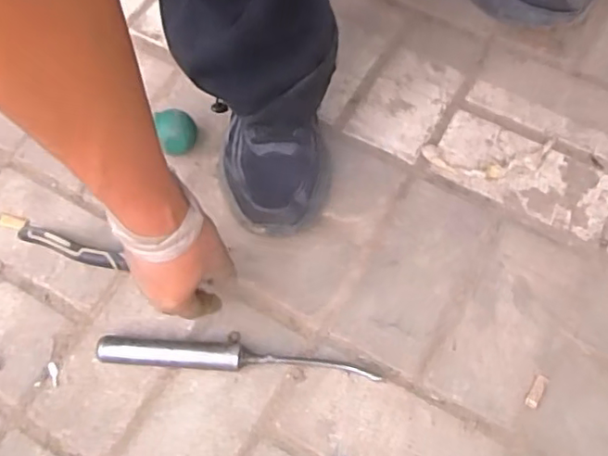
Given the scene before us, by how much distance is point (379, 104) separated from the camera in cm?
65.4

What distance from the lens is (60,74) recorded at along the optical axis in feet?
0.90

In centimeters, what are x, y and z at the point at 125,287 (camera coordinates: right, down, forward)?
(-17.5, 5.9, 58.4)

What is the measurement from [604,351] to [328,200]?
300mm

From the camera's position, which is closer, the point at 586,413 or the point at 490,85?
the point at 586,413

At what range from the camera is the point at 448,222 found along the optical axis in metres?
0.60

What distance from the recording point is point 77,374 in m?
0.55

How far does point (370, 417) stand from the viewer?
51.9 centimetres

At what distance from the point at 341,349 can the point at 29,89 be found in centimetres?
36.2

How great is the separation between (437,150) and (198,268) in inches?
12.21

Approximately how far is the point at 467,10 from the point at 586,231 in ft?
1.01

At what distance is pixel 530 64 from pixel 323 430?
46.4cm

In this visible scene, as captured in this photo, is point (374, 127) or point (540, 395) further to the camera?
point (374, 127)

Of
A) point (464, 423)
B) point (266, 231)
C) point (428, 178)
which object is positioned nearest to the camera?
point (464, 423)

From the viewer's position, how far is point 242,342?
550mm

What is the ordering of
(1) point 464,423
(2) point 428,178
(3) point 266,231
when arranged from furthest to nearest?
(2) point 428,178 > (3) point 266,231 > (1) point 464,423

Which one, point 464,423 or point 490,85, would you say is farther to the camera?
point 490,85

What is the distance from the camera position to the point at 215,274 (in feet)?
1.50

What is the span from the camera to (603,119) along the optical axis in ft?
2.03

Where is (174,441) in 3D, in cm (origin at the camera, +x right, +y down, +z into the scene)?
(-11.3, 18.8, 52.1)

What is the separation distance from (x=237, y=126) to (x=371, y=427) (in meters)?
0.32

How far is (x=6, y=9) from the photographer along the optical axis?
237 millimetres

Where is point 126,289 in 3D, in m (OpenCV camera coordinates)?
(-0.173, 0.060, 0.583)
